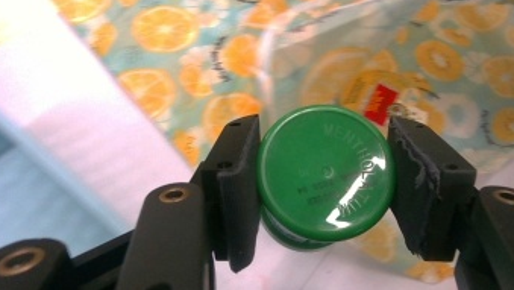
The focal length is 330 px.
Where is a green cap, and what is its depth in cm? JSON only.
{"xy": [325, 175], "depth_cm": 8.4}
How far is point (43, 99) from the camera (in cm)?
25.0
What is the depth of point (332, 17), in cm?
16.4
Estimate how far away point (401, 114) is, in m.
0.26
